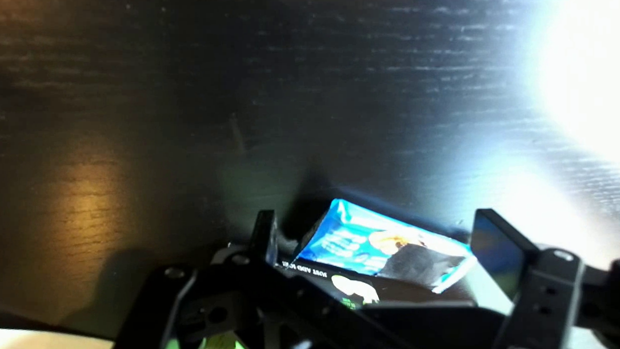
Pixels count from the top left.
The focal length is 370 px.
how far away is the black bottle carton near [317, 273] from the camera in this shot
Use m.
That's 0.215 metres.
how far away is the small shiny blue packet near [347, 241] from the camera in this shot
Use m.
That's 0.199 metres.
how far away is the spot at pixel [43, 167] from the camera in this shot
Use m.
That's 0.148 metres.
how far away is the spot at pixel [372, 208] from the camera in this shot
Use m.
That's 0.213 metres.
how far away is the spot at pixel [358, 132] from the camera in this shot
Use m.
That's 0.177 metres.
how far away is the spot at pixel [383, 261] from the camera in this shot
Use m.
That's 0.217 metres.
